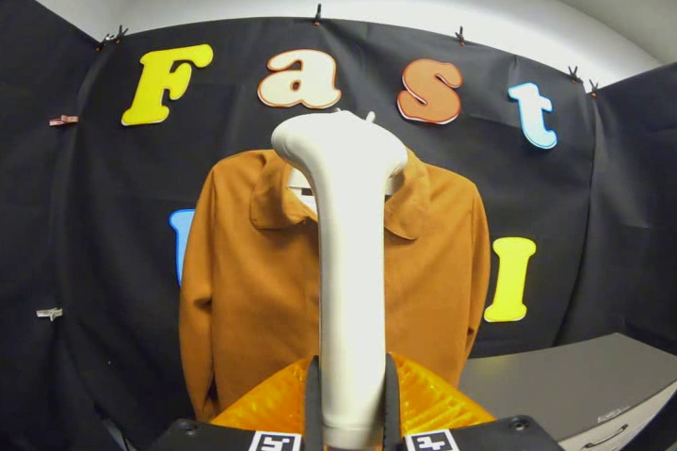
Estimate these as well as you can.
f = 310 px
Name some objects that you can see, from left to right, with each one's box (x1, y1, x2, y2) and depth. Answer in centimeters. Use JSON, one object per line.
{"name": "yellow letter", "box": [121, 44, 213, 125], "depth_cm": 74.4}
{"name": "brown shirt", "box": [180, 150, 491, 421], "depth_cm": 38.0}
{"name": "yellow letter", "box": [258, 49, 341, 109], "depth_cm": 80.4}
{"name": "brown letter", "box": [397, 59, 463, 124], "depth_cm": 84.9}
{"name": "yellow letter", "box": [484, 237, 536, 322], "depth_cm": 89.8}
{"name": "blue letter", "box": [508, 83, 557, 149], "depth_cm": 87.9}

